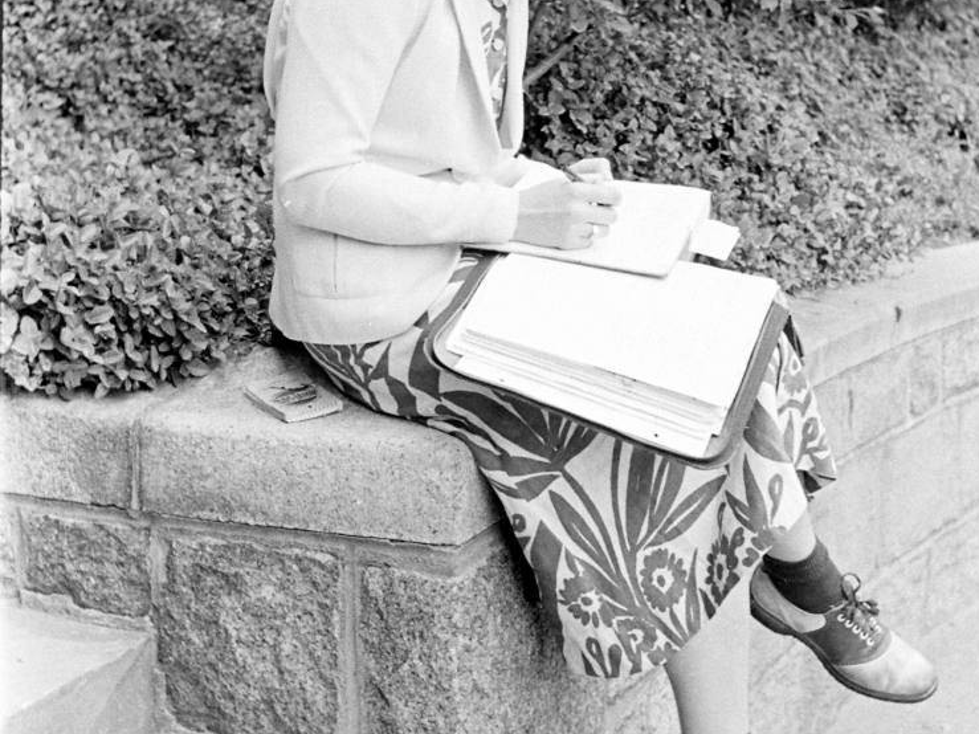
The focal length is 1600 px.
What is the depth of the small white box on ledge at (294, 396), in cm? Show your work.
Opposite edges: (245, 388), (343, 409)
Actual size ≈ 15.5 cm
Size in the image = √((343 − 245)² + (409 − 388)²) = 100 px
Depth = focal length × actual size / size in the image = 1600 × 15.5 / 100 = 248.0 cm
